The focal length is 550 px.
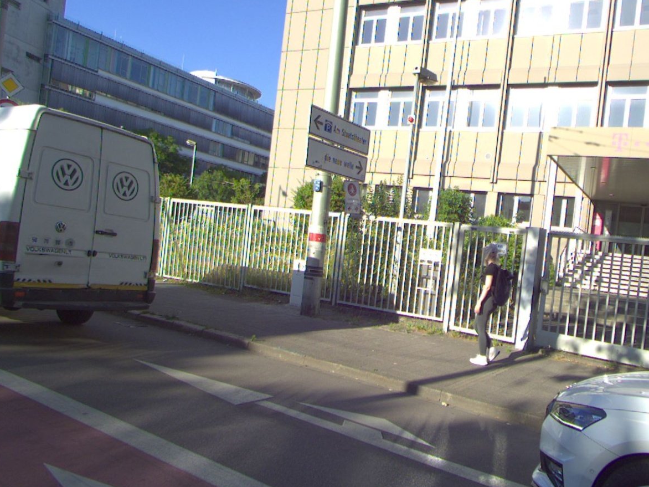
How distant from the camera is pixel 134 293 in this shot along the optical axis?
7.12 metres

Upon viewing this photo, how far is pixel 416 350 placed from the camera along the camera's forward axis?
823 cm

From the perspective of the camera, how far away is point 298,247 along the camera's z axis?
1469 cm

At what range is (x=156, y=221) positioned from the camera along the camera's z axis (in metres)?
7.42

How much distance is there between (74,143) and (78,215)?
764mm

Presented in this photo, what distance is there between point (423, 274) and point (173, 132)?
7217 centimetres

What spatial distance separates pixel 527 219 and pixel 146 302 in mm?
26401

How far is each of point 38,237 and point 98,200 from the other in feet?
2.60

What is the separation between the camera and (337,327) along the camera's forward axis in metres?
9.59

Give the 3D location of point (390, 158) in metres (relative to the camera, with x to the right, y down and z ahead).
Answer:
(3.70, -4.54, 30.13)

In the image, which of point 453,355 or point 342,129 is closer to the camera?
point 453,355

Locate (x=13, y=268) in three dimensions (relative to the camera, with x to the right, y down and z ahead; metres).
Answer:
(-3.02, 0.25, 5.88)

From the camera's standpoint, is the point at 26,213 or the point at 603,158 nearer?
the point at 26,213

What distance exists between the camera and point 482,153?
89.0 ft

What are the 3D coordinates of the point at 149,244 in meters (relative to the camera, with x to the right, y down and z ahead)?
(-2.19, 0.02, 7.37)

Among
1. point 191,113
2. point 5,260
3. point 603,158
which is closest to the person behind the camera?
point 5,260

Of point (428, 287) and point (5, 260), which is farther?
point (428, 287)

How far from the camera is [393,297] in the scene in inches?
432

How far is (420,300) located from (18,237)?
22.1 feet

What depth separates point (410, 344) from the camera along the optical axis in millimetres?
8593

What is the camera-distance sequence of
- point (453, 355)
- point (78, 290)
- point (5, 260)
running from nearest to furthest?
point (5, 260) → point (78, 290) → point (453, 355)

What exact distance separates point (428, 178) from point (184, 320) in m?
21.5

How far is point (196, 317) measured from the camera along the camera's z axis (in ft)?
31.3
